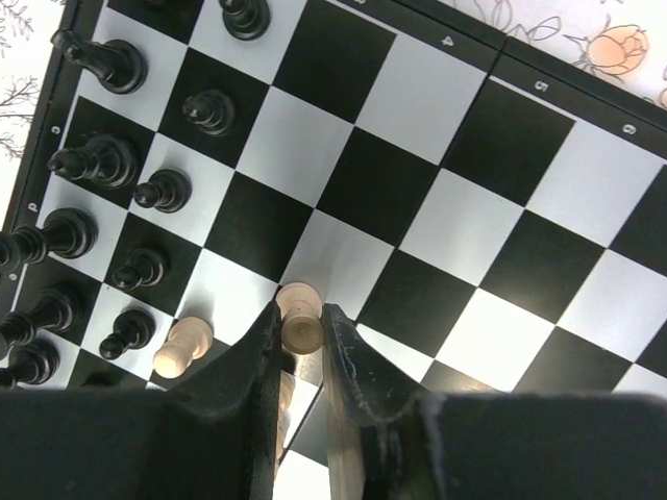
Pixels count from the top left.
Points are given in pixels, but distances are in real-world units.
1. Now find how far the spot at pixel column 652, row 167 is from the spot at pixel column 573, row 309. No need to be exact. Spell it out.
Five centimetres
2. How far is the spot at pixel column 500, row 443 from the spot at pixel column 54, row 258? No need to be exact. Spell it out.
Nineteen centimetres
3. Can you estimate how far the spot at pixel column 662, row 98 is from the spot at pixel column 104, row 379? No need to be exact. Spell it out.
Twenty-four centimetres
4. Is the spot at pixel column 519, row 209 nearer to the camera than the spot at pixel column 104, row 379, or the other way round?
The spot at pixel column 519, row 209
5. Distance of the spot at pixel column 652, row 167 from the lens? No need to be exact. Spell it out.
Fifteen centimetres
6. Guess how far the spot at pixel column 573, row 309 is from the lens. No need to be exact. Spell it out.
Sixteen centimetres
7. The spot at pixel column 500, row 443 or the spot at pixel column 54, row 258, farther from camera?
The spot at pixel column 54, row 258
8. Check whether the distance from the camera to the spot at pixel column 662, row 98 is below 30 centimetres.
Yes
